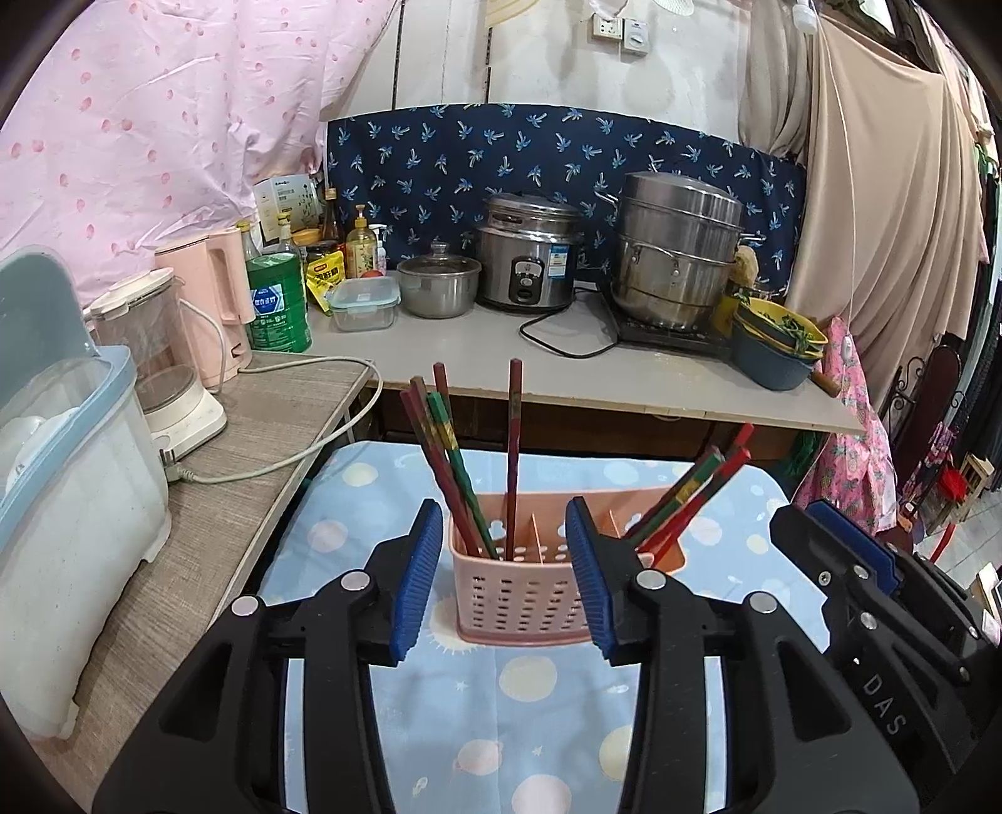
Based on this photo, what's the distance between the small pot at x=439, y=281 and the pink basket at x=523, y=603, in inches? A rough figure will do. 26 inches.
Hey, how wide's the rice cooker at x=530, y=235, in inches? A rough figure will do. 9 inches.
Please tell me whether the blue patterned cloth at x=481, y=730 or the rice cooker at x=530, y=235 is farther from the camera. The rice cooker.
